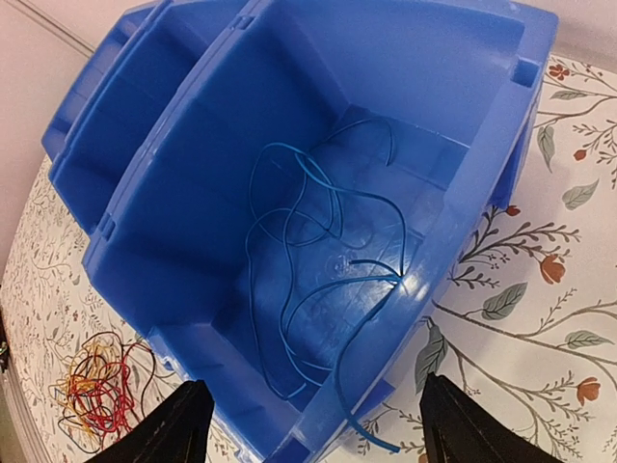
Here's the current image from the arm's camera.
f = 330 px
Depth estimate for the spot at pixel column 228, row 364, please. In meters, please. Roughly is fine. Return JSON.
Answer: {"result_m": 0.20}
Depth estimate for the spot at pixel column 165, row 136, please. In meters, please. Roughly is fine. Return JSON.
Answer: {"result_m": 0.15}
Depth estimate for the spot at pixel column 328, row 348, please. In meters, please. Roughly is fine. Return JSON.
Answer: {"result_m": 0.20}
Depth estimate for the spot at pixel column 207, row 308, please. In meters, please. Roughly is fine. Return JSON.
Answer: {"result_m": 0.23}
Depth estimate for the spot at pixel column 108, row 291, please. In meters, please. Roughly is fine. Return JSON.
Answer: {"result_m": 0.16}
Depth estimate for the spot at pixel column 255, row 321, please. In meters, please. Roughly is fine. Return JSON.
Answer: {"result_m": 0.22}
